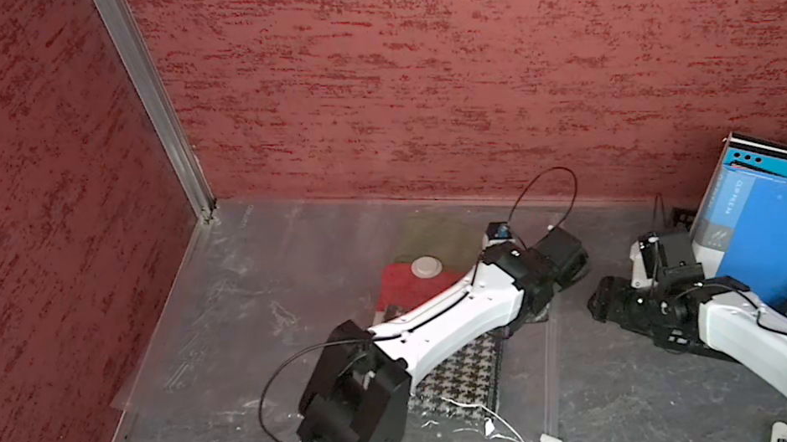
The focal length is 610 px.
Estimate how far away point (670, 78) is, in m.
1.038
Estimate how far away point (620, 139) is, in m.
1.133
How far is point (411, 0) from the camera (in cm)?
92.6
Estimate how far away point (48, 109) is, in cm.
80.7
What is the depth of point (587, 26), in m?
0.959
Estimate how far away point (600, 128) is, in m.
1.112
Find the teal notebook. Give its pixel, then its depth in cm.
(761, 156), 87.5 cm
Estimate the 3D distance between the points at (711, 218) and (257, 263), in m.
0.803
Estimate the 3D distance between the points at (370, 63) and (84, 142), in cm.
44.7
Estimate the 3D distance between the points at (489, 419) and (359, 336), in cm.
39.2
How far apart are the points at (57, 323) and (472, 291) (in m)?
0.601
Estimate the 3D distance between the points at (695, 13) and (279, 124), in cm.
73.4
